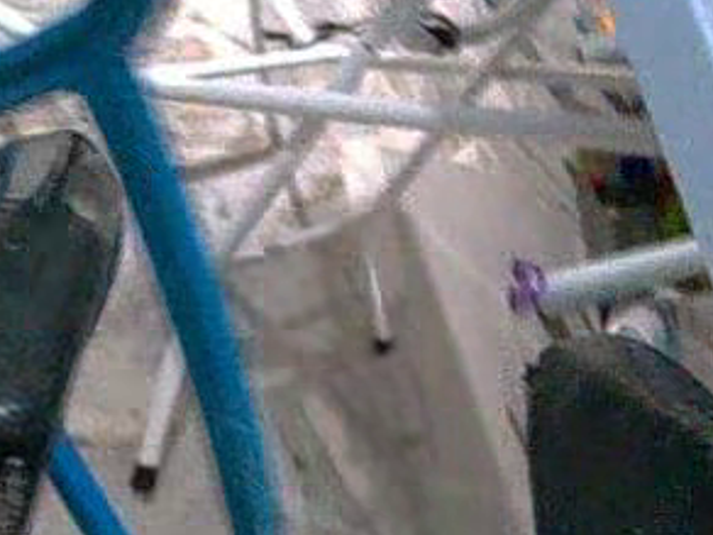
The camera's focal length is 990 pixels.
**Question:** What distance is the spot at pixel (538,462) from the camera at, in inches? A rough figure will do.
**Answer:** roughly 4 inches

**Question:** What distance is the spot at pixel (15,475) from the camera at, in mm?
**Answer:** roughly 62 millimeters

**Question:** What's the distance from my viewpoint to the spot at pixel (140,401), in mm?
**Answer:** roughly 1063 millimeters

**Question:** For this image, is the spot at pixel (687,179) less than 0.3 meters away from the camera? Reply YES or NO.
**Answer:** NO

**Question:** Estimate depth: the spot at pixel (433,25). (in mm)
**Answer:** roughly 948 millimeters

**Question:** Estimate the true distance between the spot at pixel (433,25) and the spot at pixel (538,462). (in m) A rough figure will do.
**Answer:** roughly 0.89 meters

